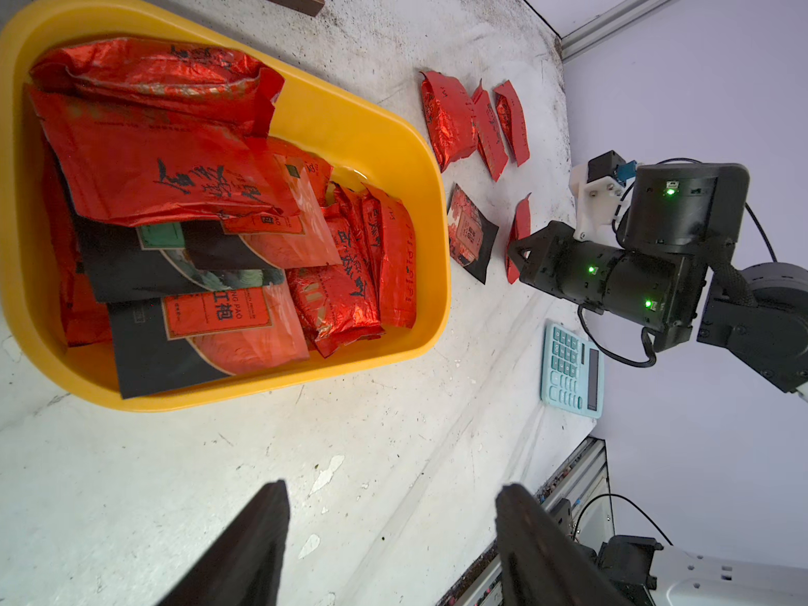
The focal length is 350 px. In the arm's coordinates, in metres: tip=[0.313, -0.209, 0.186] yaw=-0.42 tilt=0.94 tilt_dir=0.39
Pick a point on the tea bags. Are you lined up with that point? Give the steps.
Tea bags: pixel (161, 171)
Going straight down, the gripper lands at: (209, 426)
Gap right in the image ≈ -0.047 m
Gap up in the image ≈ 0.113 m
Image right, in the arm's axes = (cos(yaw), sin(yaw)) = (cos(-0.42), sin(-0.42)) = (0.913, -0.408)
Image up, in the arm's axes = (-sin(yaw), cos(yaw)) = (0.408, 0.913)
Move = gap right · image right + gap up · image up = -0.047 · (0.913, -0.408) + 0.113 · (0.408, 0.913) = (0.003, 0.122) m
Goal = tip + move = (0.313, -0.209) + (0.003, 0.122) = (0.316, -0.087) m
Length of the move = √(0.003² + 0.122²) = 0.122 m
Lined up (within 0.02 m)? 0.122 ≥ 0.02, so no
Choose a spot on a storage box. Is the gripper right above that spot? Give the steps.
Storage box: pixel (365, 122)
Going straight down, the gripper lands at: (209, 426)
Gap right in the image ≈ 0.068 m
Gap up in the image ≈ 0.191 m
Image right, in the arm's axes = (cos(yaw), sin(yaw)) = (cos(-0.42), sin(-0.42)) = (0.913, -0.408)
Image up, in the arm's axes = (-sin(yaw), cos(yaw)) = (0.408, 0.913)
Move = gap right · image right + gap up · image up = 0.068 · (0.913, -0.408) + 0.191 · (0.408, 0.913) = (0.140, 0.147) m
Goal = tip + move = (0.313, -0.209) + (0.140, 0.147) = (0.453, -0.062) m
Length of the move = √(0.140² + 0.147²) = 0.203 m
Lined up (within 0.02 m)? 0.203 ≥ 0.02, so no
